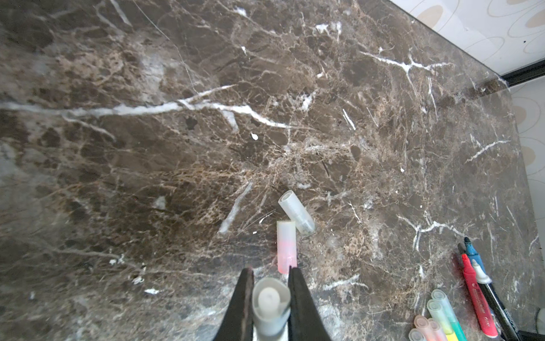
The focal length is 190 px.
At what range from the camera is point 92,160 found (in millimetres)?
112

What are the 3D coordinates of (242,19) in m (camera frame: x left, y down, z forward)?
(0.025, -0.125, 0.168)

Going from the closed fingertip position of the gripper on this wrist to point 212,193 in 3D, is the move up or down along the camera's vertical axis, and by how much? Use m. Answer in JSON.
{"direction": "up", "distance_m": 0.035}

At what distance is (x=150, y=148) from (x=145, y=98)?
0.106ft

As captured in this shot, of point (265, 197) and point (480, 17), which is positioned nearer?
point (265, 197)

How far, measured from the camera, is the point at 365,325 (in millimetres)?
189

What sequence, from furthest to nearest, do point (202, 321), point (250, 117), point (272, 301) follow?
point (250, 117) > point (202, 321) > point (272, 301)

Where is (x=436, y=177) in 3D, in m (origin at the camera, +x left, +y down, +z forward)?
(-0.252, 0.010, 0.287)

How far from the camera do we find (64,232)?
103 mm

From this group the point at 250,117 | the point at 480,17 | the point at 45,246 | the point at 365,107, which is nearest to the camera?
the point at 45,246

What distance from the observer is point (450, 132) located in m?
0.33

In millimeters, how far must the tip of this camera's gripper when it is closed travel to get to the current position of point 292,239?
58

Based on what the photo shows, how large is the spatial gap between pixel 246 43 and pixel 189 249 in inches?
6.37

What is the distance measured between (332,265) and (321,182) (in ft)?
0.24

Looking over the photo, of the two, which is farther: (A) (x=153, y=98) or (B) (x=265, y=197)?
(B) (x=265, y=197)

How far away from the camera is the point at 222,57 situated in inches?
6.14

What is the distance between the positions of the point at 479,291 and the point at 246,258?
0.36 m

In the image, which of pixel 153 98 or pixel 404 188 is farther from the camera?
pixel 404 188

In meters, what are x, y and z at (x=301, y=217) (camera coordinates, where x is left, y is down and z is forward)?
(-0.026, 0.036, 0.157)

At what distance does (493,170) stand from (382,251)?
15.28 inches

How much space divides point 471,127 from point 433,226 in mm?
243

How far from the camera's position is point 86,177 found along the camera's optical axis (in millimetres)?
110

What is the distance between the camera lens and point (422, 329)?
213 millimetres

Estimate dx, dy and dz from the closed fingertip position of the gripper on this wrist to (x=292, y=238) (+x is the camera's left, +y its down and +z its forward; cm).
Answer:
(-1.7, 0.0, 5.5)

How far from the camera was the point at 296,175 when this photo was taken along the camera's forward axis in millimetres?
174

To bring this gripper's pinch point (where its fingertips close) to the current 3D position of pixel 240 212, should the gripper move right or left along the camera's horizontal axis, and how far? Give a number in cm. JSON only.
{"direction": "left", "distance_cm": 2.3}

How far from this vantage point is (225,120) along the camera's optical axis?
0.493 ft
